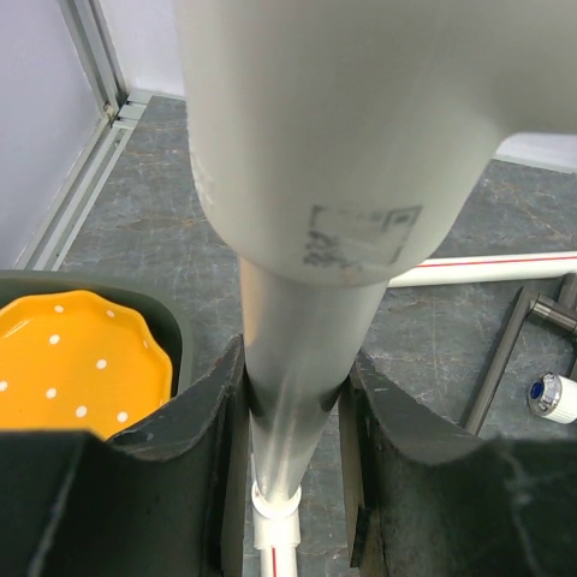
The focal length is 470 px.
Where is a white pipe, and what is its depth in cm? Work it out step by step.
Pixel: (275, 522)
Endpoints: (254, 529), (298, 529)
Span in the image = 298 - 254 = 44 px
True span: about 3.1 cm
Distance = focal length * true span / span in the image = 470 * 3.1 / 44 = 33.1 cm
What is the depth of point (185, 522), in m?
0.056
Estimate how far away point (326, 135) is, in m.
0.050
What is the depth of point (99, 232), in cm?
47.1
